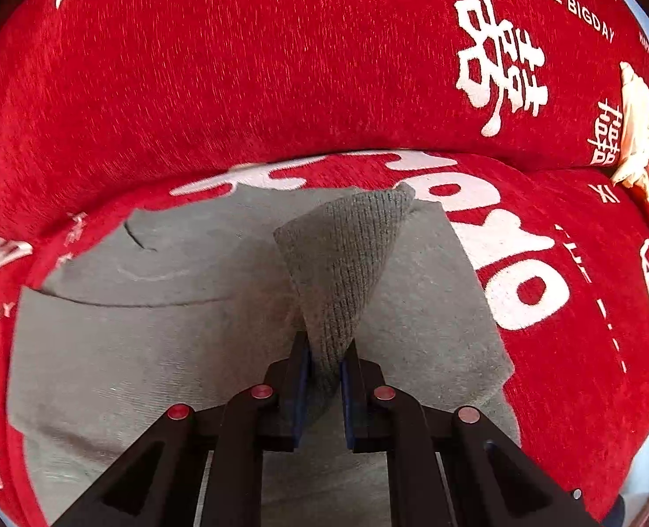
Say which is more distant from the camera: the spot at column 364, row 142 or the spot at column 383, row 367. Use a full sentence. Between the spot at column 383, row 367 and the spot at column 364, row 142, the one that lies farther from the camera is the spot at column 364, row 142.
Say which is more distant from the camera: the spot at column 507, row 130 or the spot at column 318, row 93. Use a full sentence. Between the spot at column 318, row 93 and the spot at column 507, row 130, the one that lies farther from the camera is the spot at column 507, row 130.
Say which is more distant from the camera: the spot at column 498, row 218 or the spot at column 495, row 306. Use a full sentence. Between the spot at column 495, row 306 and the spot at column 498, row 218, the one that lies farther from the camera is the spot at column 498, row 218.
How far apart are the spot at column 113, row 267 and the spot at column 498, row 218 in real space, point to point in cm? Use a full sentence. The distance of the spot at column 113, row 267 from the spot at column 498, row 218 is about 38.1 cm.
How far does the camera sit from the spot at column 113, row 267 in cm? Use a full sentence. The spot at column 113, row 267 sits 19.2 cm from the camera.
